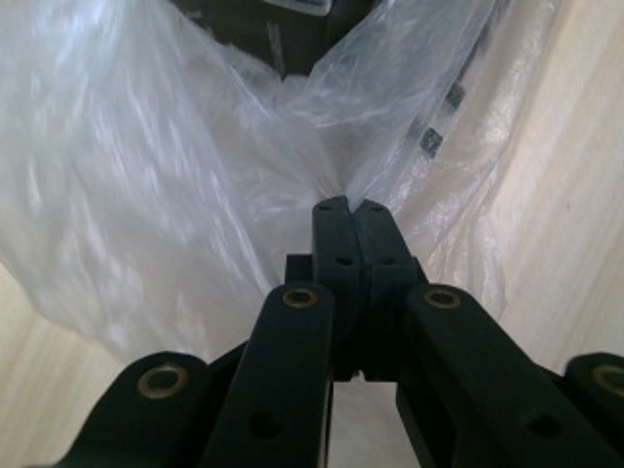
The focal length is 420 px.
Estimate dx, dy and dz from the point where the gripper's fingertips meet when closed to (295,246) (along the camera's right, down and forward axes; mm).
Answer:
(-16, 2, 10)

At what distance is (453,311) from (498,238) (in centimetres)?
6.3

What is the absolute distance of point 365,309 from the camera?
0.278ft

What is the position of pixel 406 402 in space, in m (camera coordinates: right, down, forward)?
(0.018, 0.032, 0.081)

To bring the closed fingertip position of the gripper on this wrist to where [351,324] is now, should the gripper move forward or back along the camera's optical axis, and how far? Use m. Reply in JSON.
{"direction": "back", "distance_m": 0.028}

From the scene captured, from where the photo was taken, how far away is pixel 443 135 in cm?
12.0

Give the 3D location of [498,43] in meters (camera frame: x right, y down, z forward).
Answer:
(0.055, -0.056, 0.123)

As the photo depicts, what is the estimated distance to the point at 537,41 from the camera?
133 millimetres

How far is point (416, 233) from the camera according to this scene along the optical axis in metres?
0.12

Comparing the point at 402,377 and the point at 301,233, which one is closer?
the point at 402,377

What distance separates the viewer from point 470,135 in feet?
0.39

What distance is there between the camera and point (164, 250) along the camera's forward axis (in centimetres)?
12.2

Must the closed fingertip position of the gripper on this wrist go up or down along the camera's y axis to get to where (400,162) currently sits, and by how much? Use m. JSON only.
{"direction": "up", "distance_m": 0.022}

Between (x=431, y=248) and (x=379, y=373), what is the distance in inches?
1.77

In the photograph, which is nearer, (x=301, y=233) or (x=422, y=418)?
(x=422, y=418)

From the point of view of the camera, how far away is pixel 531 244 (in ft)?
0.42

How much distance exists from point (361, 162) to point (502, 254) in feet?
0.17

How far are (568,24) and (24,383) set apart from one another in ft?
0.67

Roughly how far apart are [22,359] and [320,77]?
0.13m

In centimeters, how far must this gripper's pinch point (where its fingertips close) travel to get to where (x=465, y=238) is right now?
3.1

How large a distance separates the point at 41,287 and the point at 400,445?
114 mm

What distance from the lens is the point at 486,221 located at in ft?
0.40

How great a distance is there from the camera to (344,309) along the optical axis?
3.29 inches

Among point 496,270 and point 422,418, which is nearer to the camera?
point 422,418

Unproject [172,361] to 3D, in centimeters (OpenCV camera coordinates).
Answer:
(-2.1, 1.9, 6.4)
